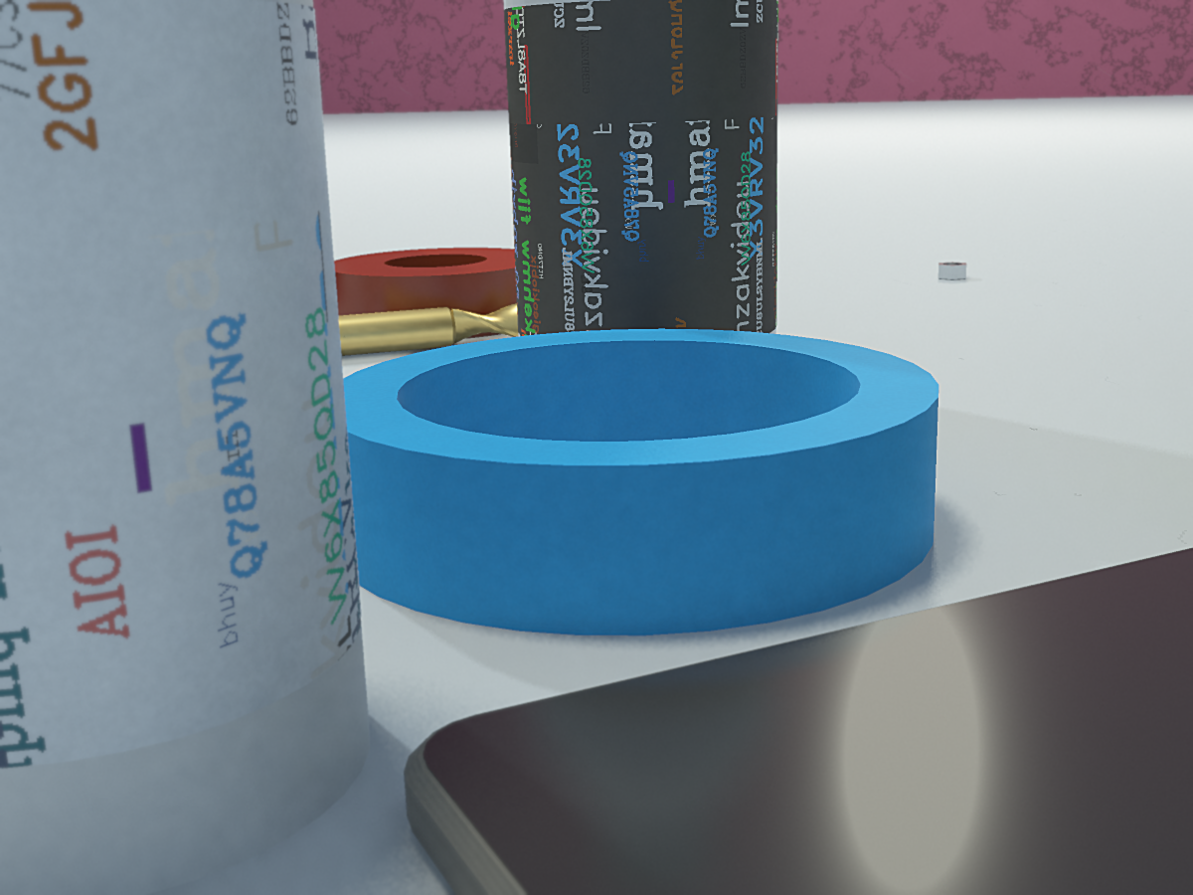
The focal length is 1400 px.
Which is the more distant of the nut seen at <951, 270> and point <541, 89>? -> It would be the nut seen at <951, 270>.
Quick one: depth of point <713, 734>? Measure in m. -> Estimated at 0.142 metres.
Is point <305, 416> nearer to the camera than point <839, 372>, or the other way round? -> Closer: point <305, 416>
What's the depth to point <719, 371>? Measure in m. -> Roughly 0.265 metres from the viewpoint.
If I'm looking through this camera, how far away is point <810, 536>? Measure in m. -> Approximately 0.192 metres.
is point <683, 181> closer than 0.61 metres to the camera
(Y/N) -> Y
